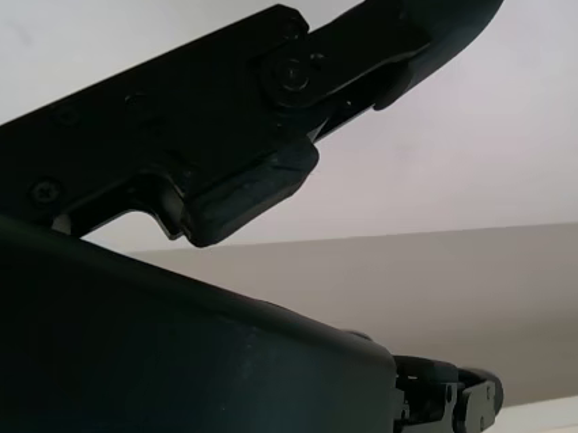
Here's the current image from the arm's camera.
Question: Is point (399,130) farther from the camera than point (499,264), or is it the other way around?
1. point (399,130)
2. point (499,264)
Answer: 2.

Question: distance from camera to point (369,136)?
1. 95.3 centimetres
2. 55.2 centimetres
Answer: 2.

Question: Which is farther out, point (472,65) or point (348,284)?
1. point (472,65)
2. point (348,284)
Answer: 2.

Question: What distance is point (40,21) from the camera at?
1. 56.7 centimetres
2. 38.0 centimetres
3. 25.5 centimetres
Answer: 2.

Question: From this vantage point, how far off is point (518,296)?
1. 51.6 centimetres
2. 32.0 centimetres
3. 83.2 centimetres
4. 134.1 centimetres
Answer: 3.

